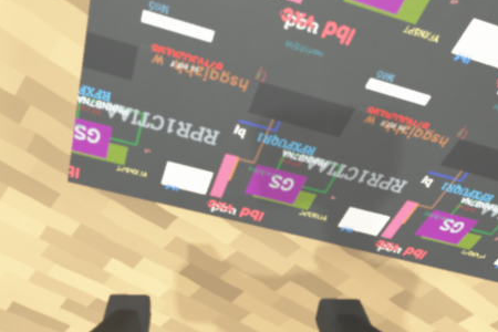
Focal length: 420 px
Before grasping, in my camera's picture, do I need to go up or down to point straight at the point at column 387, row 133? Use a full sentence. -> Aiming the end effector at the point at column 387, row 133 requires, in the camera image, a move up.
distance from camera to the point at column 387, row 133 (centimeters)? Use a full sentence. -> The point at column 387, row 133 is at a depth of 10.6 centimetres.
right of the claw: the point at column 387, row 133? -> Yes
